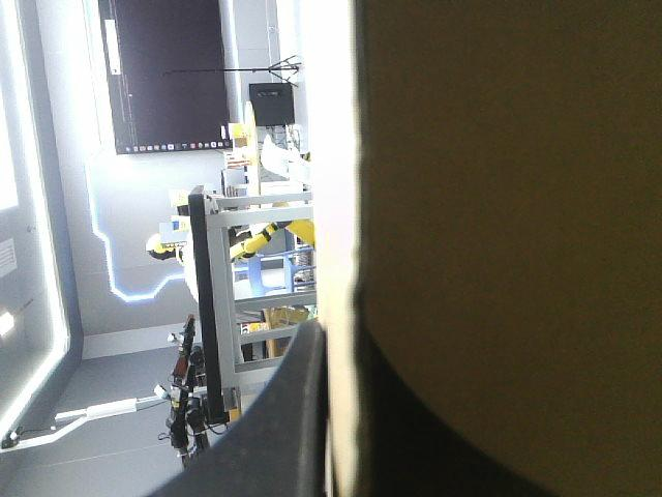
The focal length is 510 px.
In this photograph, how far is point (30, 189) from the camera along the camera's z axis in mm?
5038

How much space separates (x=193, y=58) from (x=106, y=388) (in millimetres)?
3481

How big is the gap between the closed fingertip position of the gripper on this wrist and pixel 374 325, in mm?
29

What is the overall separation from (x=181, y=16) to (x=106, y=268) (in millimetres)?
2836

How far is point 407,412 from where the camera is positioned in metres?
0.078

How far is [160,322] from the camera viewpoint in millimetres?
5804

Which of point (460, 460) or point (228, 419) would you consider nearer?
point (460, 460)

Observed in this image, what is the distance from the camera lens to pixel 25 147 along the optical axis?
16.578 ft

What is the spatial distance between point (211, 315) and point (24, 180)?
404.4 centimetres

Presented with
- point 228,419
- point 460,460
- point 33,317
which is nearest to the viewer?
point 460,460

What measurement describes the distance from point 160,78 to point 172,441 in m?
4.310

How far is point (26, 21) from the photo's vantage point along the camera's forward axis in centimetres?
512.0

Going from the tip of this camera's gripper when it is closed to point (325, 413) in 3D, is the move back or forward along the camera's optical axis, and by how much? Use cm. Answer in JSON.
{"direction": "back", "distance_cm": 2.7}

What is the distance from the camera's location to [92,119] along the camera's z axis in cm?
546.1

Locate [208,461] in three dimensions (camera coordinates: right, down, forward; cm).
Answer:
(-1.5, 3.1, 6.7)

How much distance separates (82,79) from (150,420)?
351.1 cm

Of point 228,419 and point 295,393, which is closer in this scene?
point 295,393

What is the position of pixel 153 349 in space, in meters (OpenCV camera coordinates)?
(-1.861, 1.358, 5.526)

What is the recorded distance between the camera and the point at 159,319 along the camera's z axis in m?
5.803

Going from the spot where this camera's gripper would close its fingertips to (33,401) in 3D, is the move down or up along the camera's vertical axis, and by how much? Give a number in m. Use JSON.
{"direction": "down", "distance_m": 1.560}

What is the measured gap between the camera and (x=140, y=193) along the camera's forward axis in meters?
5.584

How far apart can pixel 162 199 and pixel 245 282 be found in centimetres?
132.0

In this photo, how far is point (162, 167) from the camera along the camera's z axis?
559.9 centimetres

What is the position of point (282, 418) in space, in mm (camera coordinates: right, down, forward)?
(-7, 30, 77)

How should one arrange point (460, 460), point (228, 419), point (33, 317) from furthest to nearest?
1. point (33, 317)
2. point (228, 419)
3. point (460, 460)

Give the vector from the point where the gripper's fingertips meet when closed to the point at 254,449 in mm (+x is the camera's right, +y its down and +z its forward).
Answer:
(-11, -1, -51)

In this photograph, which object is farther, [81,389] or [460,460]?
[81,389]
